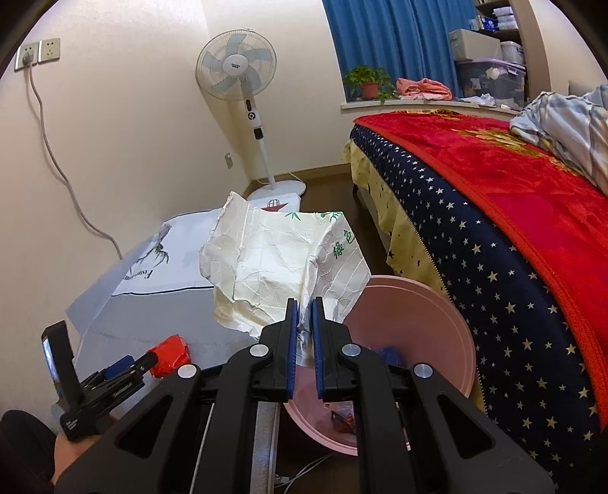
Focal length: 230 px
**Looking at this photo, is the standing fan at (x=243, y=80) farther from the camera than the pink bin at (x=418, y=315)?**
Yes.

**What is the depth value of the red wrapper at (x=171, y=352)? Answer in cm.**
About 25.3 centimeters from the camera.

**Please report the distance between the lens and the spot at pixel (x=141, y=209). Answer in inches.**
Estimated at 23.2 inches.

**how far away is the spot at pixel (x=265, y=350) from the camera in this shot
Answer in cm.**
7.8 centimeters, roughly.

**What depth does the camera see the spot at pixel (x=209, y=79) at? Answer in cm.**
Looks like 92.6 centimeters.

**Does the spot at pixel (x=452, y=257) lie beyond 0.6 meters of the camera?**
No.

